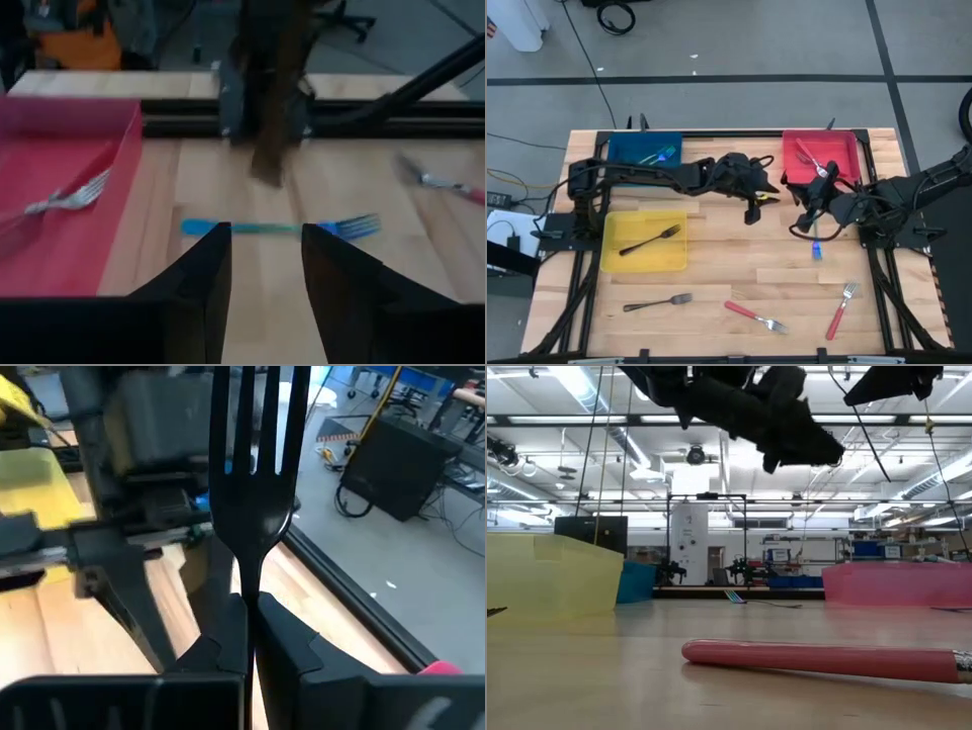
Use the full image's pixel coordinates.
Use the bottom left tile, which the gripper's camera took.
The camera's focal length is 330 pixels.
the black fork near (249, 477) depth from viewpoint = 99 millimeters
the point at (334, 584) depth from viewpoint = 520 millimeters
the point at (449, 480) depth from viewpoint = 2391 millimeters
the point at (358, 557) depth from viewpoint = 2040 millimeters
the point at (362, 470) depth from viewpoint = 2476 millimeters
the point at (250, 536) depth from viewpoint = 101 millimeters
